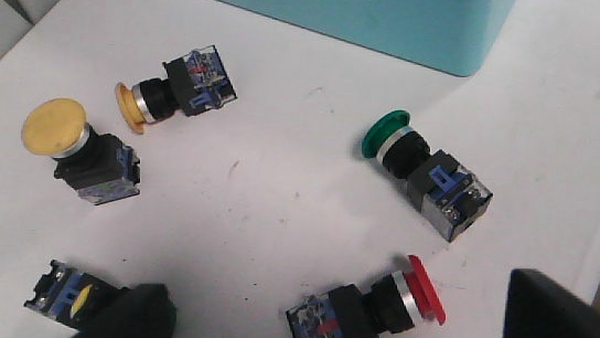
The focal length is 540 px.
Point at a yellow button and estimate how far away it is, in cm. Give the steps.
Location: (52, 127)
Edge pixels: (23, 127), (84, 127)
Span in the image = 84 − 23 = 61 px
Physical span ≈ 3.5 cm
Depth = focal length × physical span / span in the image = 540 × 3.5 / 61 = 31.0 cm
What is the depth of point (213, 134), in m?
0.383
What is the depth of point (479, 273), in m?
0.304
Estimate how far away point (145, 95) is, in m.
0.373
